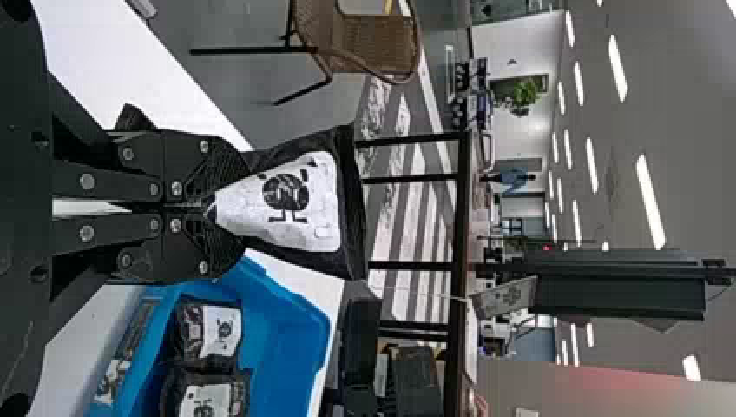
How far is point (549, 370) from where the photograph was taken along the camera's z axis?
2069 millimetres

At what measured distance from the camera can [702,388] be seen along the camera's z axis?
1790 millimetres

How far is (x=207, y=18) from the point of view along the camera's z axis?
4.941 feet

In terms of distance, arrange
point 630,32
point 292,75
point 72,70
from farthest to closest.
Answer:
point 630,32, point 292,75, point 72,70

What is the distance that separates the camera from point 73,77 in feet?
1.07

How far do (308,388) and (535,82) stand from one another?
790.6cm

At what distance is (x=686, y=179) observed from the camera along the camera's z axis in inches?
139.70

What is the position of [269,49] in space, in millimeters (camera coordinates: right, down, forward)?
(-355, -568, 1348)

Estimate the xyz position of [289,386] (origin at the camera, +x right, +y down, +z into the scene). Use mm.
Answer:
(-115, 261, 544)

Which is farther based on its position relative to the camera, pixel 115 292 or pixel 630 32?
pixel 630 32

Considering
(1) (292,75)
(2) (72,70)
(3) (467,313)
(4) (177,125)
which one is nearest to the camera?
(2) (72,70)

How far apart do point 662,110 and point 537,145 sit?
3018 mm

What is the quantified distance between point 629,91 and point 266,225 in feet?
20.11

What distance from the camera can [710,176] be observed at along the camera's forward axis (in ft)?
10.36

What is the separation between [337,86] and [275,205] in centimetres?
265.2

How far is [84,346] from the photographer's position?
32.7 cm

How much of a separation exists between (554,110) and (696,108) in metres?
3.75

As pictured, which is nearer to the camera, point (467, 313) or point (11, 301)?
point (11, 301)

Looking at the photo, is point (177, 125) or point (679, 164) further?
point (679, 164)

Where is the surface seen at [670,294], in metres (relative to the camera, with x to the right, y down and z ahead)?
(1.223, 0.354, 1.504)

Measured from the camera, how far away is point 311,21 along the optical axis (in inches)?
56.05

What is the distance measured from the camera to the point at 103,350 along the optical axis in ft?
1.12

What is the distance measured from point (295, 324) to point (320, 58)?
1177mm
